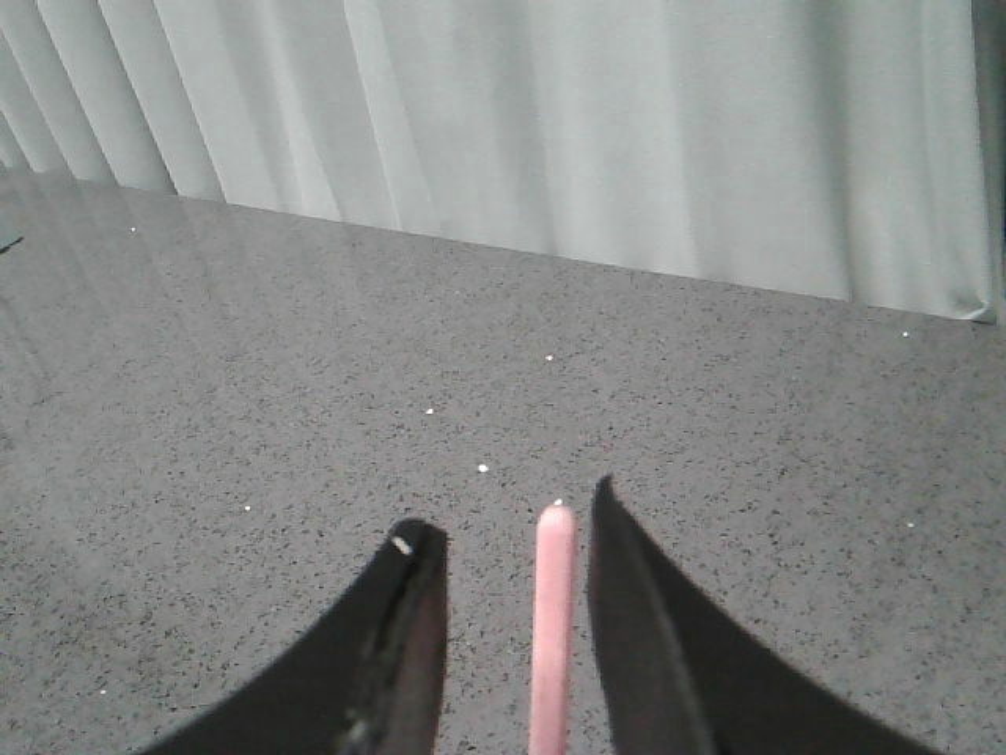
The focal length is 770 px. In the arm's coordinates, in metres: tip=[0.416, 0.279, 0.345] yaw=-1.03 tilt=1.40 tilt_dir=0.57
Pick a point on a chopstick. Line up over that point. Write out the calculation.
Chopstick: pixel (554, 615)
Spot straight below the gripper: (559, 741)
Error right in the image ≈ 0.002 m
Error up in the image ≈ 0.011 m
Image right, in the arm's axes = (cos(yaw), sin(yaw)) = (cos(-1.03), sin(-1.03)) = (0.515, -0.857)
Image up, in the arm's axes = (-sin(yaw), cos(yaw)) = (0.857, 0.515)
Move = error right · image right + error up · image up = 0.002 · (0.515, -0.857) + 0.011 · (0.857, 0.515) = (0.010, 0.004) m
Goal = tip + move = (0.416, 0.279) + (0.010, 0.004) = (0.426, 0.283) m
Length of the move = √(0.010² + 0.004²) = 0.011 m
Lined up before moving (within 0.02 m)? 0.011 < 0.02, so yes
